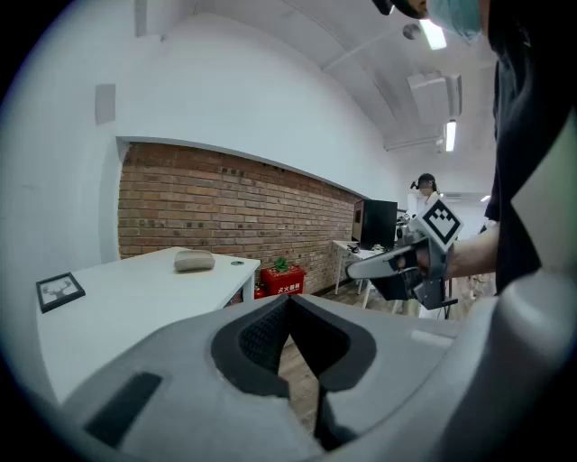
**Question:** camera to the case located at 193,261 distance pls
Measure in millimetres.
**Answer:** 457

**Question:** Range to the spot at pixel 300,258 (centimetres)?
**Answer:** 141.9

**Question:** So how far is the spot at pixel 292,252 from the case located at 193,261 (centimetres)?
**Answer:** 98.6

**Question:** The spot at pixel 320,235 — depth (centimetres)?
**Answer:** 157.4

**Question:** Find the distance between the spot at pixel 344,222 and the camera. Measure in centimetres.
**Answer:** 185.8

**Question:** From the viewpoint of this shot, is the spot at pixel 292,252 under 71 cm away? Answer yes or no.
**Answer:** No.

